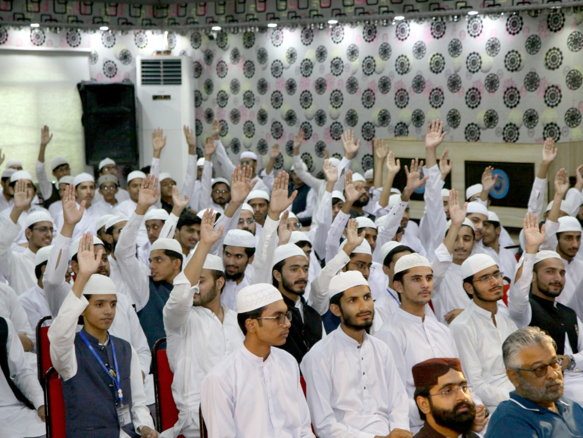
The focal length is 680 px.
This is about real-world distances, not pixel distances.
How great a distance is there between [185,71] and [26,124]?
83.6 inches

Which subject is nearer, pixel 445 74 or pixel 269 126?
pixel 445 74

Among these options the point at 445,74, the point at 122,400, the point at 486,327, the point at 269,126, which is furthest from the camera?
the point at 269,126

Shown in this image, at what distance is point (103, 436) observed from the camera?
273 cm

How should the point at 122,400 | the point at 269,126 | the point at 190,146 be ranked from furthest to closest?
1. the point at 269,126
2. the point at 190,146
3. the point at 122,400

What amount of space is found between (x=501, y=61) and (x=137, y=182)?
4.03 m

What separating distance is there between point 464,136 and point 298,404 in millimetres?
5514

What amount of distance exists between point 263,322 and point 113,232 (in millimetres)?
2186

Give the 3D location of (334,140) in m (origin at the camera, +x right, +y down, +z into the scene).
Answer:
(0.55, -1.00, 8.59)

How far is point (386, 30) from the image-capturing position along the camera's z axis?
7970 mm

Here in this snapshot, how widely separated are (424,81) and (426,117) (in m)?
0.41

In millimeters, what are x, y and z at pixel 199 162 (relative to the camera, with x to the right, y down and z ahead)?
(-989, -604, 7288)

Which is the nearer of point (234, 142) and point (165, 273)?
point (165, 273)

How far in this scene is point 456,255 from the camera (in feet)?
14.5

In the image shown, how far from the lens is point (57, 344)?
2.64m

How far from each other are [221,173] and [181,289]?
641cm

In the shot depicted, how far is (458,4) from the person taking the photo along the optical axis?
24.1ft

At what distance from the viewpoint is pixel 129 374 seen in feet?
9.65

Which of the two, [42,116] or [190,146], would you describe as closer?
[190,146]

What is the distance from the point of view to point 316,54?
8496mm

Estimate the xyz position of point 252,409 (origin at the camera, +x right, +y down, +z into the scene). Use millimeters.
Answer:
(-150, 729, 2589)

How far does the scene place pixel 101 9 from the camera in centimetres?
893

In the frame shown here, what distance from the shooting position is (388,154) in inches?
197
